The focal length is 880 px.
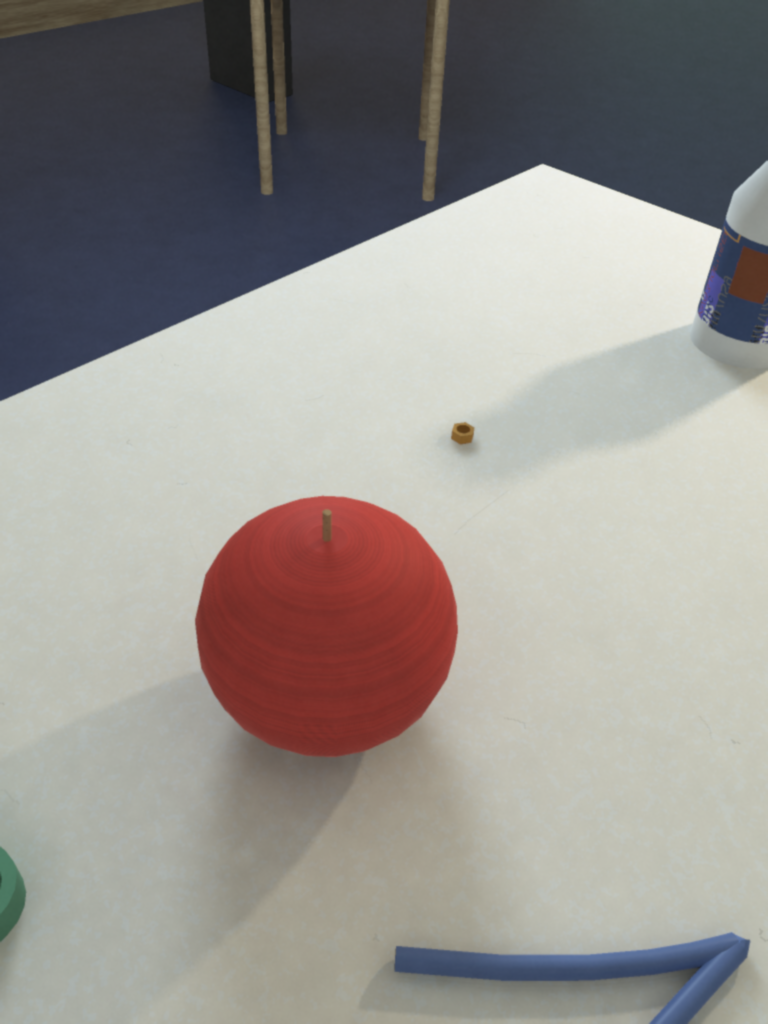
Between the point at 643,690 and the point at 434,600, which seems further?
the point at 643,690

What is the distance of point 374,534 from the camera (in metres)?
0.254

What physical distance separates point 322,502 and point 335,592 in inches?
1.45

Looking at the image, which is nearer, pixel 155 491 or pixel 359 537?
pixel 359 537

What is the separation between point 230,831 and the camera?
0.264m

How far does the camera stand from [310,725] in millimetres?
243

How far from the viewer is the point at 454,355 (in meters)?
0.457

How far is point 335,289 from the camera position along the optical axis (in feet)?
1.649

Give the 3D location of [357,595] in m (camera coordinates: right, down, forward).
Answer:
(-0.007, 0.023, 0.240)

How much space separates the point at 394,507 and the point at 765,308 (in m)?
0.218

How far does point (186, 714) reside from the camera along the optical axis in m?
0.293

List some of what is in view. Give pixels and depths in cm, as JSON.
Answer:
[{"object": "nut", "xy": [462, 433], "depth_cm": 40.1}]

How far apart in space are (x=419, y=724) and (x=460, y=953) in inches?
2.97

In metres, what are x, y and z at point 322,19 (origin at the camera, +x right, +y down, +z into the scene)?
(-0.221, -1.771, 3.169)

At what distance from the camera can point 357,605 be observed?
0.784ft

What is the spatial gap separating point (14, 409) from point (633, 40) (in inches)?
131.22

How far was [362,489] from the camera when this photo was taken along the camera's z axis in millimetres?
378

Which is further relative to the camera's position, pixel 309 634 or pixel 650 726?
pixel 650 726
